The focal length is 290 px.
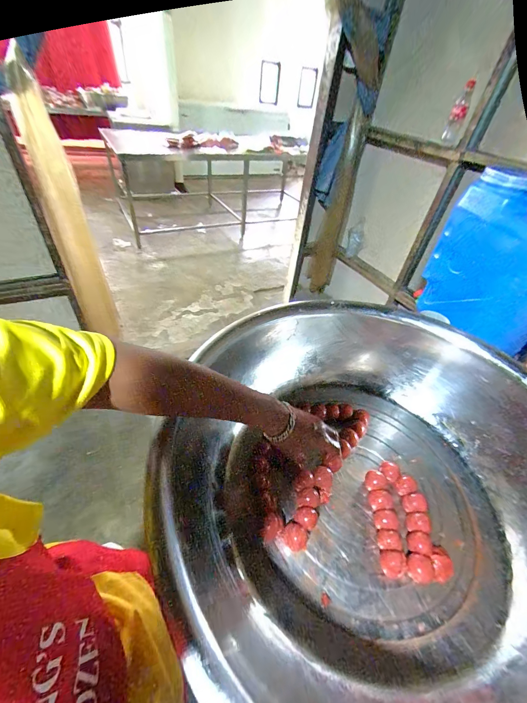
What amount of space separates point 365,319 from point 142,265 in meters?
2.187

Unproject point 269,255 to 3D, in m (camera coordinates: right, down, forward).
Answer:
(0.056, -0.907, 2.781)

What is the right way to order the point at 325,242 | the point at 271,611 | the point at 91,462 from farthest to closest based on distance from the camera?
the point at 325,242
the point at 91,462
the point at 271,611

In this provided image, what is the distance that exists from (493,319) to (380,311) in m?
0.344

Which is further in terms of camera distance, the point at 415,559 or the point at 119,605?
the point at 415,559

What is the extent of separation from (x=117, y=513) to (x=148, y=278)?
1.686 meters

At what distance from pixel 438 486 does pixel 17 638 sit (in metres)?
0.626

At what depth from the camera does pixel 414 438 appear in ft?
2.055

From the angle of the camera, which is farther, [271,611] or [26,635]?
[271,611]

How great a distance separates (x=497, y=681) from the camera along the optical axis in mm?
353

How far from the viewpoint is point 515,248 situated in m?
0.667

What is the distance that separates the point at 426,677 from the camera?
0.363 m

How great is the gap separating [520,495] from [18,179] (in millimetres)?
1579

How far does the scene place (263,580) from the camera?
43.5 centimetres

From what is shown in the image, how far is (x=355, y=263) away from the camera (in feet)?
5.161

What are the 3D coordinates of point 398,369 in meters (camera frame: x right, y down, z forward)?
(0.310, 0.041, 0.673)

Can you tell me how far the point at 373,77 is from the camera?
3.761ft

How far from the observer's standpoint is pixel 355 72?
116.9 centimetres

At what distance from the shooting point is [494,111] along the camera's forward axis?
941mm

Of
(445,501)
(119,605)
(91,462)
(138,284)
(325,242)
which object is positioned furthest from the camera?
(138,284)

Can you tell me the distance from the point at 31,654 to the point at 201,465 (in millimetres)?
319

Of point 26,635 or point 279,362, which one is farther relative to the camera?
point 279,362

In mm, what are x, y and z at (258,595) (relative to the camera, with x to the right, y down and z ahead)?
(-7, 350, 422)
